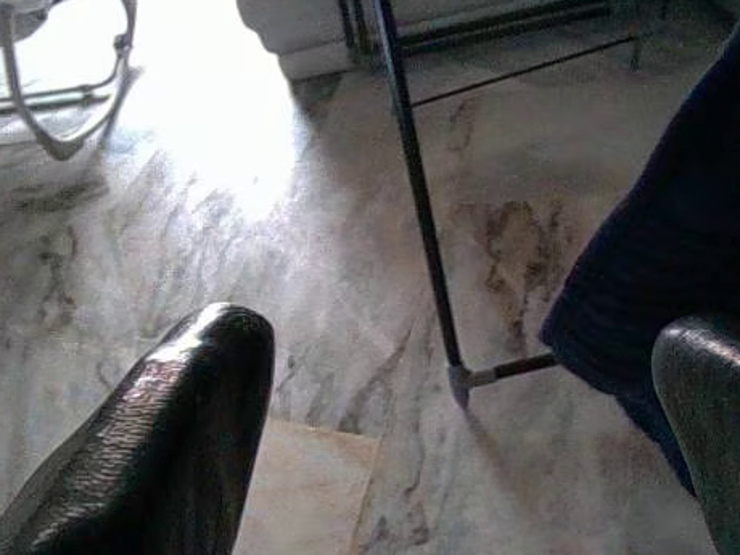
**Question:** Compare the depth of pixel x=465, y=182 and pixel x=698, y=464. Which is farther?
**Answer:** pixel x=465, y=182

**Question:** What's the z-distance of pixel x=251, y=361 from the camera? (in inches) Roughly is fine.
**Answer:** 4 inches

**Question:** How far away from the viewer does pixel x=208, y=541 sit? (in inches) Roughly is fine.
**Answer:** 3 inches

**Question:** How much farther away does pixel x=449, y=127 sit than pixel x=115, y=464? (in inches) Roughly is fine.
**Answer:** 42 inches

